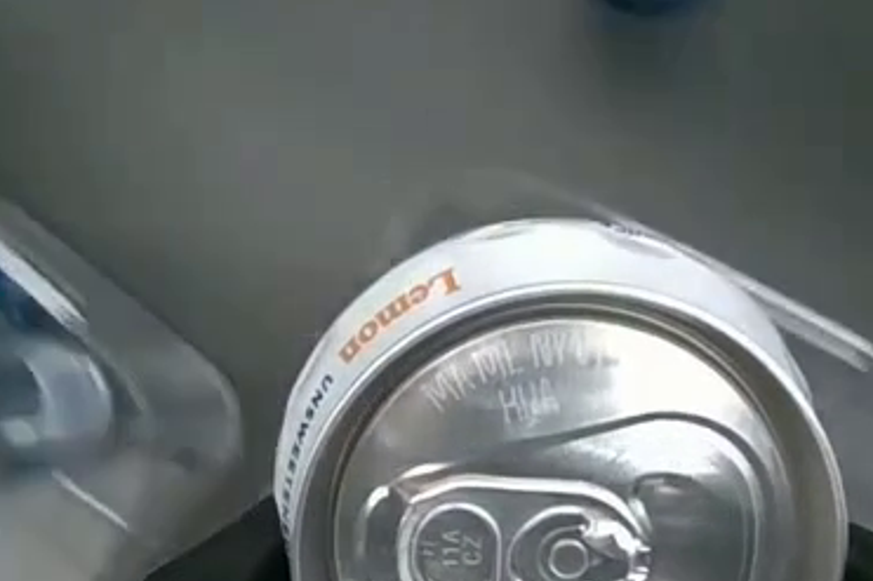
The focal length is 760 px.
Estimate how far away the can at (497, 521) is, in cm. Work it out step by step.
Actual size: about 5.7 cm
Edge pixels: (291, 561), (834, 458)
Apparent size = sqrt((834 - 291)^2 + (561 - 458)^2) = 553 px
Depth = focal length * actual size / apparent size = 760 * 5.7 / 553 = 7.8 cm
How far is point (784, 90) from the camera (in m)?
0.290
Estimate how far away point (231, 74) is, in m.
0.298
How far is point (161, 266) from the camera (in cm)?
29.9
